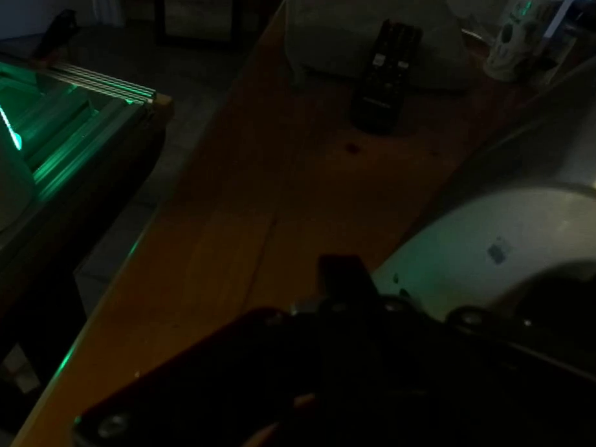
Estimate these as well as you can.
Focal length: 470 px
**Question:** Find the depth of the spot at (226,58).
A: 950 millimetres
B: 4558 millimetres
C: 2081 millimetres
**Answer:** C

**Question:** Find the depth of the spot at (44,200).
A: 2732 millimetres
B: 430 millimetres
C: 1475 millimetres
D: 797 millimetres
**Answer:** B

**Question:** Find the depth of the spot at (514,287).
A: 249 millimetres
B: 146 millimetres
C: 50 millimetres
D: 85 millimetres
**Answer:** B

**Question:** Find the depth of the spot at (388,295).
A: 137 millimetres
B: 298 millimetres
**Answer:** A

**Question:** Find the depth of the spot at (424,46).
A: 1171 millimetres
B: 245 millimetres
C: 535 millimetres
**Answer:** C

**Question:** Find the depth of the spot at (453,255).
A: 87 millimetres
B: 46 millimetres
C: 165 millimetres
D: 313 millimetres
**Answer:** C

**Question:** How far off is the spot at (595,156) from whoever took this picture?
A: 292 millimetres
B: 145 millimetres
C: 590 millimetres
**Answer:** B

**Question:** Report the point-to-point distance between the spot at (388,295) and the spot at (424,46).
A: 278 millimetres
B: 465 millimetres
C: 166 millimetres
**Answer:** B

